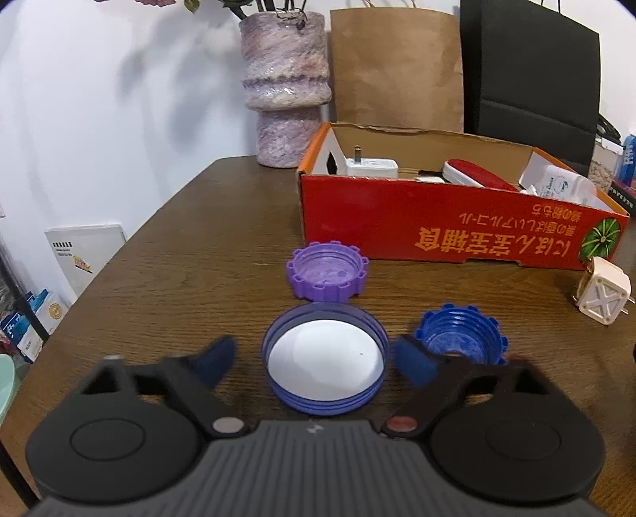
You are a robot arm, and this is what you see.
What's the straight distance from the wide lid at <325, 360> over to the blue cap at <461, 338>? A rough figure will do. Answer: Roughly 0.08 m.
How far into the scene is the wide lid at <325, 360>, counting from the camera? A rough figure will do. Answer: Depth: 0.16 m.
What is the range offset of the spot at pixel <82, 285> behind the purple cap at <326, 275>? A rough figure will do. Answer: Around 0.62 m, I think.
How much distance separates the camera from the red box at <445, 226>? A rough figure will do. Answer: Somewhere near 0.20 m.
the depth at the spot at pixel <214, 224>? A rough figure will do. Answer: Close to 0.29 m.
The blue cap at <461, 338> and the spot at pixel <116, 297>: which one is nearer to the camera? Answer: The blue cap at <461, 338> is in front.
